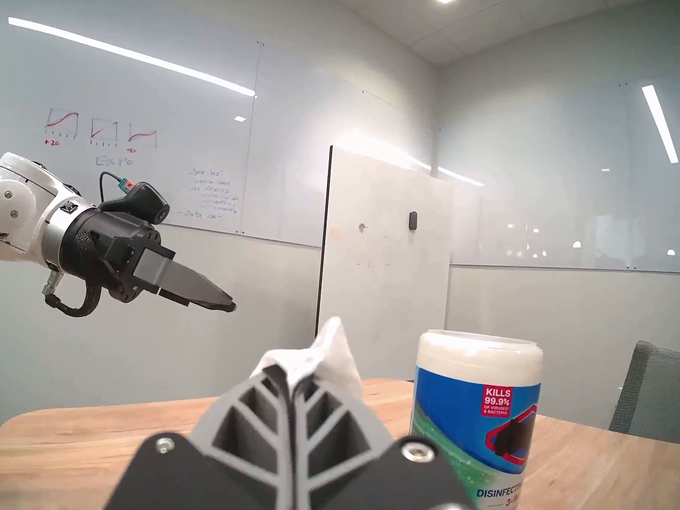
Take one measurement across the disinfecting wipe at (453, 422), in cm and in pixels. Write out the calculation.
Physical size ≈ 9.9 cm
Endpoints: (411, 417), (531, 433)
Size in the image = √((531 - 411)² + (433 - 417)²) = 121 px
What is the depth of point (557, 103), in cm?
224.9
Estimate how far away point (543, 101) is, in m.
2.34
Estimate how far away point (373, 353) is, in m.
2.33
